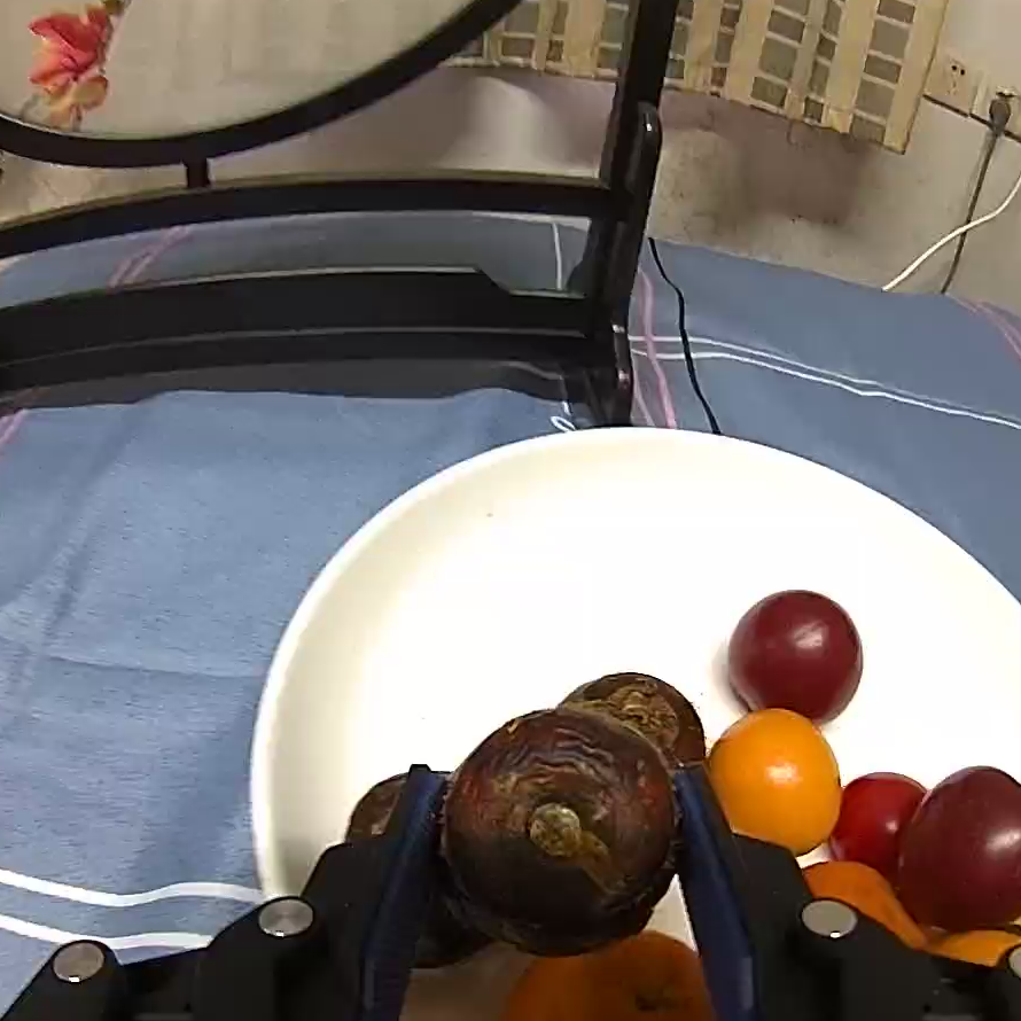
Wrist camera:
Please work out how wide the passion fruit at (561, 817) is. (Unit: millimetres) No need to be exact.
36 millimeters

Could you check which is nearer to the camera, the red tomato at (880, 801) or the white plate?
The red tomato

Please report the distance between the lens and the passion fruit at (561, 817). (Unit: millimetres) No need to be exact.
102 millimeters

